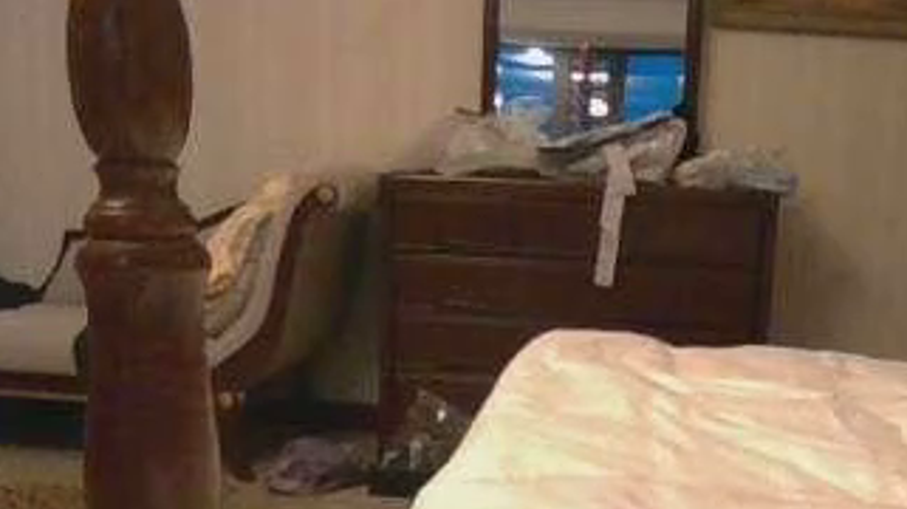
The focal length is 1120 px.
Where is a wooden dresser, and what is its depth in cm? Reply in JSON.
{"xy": [490, 255], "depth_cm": 333.8}
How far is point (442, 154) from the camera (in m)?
3.381
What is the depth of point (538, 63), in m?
3.656
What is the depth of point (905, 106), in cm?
366.1
